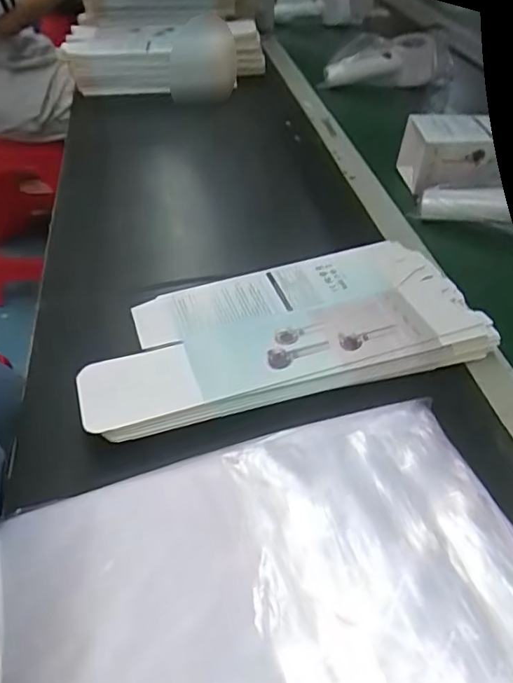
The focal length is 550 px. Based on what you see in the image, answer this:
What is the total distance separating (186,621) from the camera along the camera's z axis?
0.802 feet

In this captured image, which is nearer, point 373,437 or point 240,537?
point 240,537

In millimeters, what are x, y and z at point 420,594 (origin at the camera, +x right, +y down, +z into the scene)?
(74, 114, 249)

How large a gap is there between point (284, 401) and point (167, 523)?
0.361ft

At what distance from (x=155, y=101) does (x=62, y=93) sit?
454 millimetres

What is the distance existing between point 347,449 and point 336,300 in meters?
0.12

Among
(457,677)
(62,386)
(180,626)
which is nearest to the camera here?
(457,677)

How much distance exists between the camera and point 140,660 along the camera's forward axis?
23.9cm

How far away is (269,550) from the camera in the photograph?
0.829ft

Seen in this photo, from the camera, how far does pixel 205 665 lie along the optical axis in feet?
0.75

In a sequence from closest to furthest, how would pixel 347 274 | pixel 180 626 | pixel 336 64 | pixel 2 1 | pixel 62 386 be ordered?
pixel 180 626, pixel 347 274, pixel 62 386, pixel 336 64, pixel 2 1

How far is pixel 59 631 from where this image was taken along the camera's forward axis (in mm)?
256

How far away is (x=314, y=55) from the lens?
1.03m

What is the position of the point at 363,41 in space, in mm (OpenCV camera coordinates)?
(142, -399, 734)

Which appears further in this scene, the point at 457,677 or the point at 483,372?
the point at 483,372

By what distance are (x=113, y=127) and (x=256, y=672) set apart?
0.68m

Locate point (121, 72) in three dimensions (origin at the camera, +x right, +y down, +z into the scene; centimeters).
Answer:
(-16.7, -33.4, 68.3)

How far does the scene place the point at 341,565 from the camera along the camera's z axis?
25.3 cm

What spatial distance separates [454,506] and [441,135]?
1.235 feet

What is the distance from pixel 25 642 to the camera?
0.26 metres

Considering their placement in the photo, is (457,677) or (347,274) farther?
(347,274)

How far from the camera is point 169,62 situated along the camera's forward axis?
0.71 m
